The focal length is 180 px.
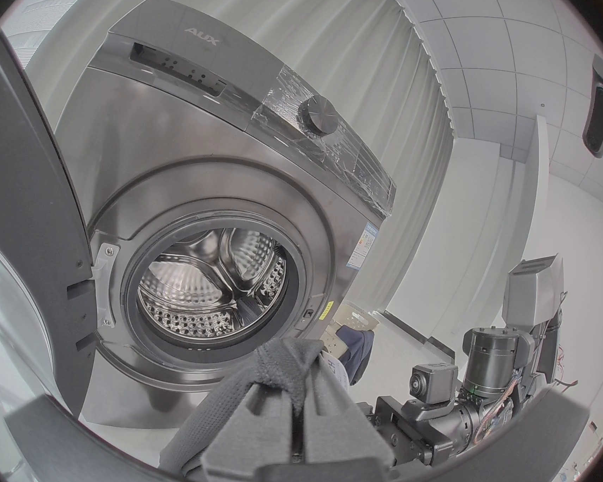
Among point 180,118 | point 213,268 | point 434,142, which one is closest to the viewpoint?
point 180,118

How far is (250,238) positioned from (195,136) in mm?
430

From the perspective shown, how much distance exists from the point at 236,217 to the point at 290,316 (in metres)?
0.240

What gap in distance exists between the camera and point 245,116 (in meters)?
0.186

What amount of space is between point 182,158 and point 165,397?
44.6 centimetres

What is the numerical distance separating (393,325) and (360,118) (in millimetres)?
2330

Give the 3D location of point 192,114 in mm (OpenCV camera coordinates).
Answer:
(-116, -139, 155)

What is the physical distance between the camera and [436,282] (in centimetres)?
193.6

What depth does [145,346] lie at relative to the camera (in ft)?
0.671

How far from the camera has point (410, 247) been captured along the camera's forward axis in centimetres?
201.7

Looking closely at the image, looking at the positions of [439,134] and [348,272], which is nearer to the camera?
[348,272]

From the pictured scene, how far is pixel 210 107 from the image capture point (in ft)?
0.532

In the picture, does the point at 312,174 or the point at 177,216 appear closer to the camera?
the point at 177,216

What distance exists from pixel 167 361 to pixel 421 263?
257.1 centimetres

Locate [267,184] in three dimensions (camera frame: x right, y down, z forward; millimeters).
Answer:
(-47, -78, 247)

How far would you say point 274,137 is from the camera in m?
0.215

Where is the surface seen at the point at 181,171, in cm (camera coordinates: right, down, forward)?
(-13.5, -8.1, 17.8)

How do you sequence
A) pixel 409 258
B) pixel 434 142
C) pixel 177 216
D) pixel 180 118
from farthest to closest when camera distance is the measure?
pixel 409 258 > pixel 434 142 > pixel 177 216 > pixel 180 118

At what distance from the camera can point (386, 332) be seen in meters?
1.792

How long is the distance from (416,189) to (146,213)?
2005mm

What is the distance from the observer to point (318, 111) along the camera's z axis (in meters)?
0.220

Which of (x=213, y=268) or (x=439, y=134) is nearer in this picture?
(x=213, y=268)

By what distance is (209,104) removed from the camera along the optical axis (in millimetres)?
160
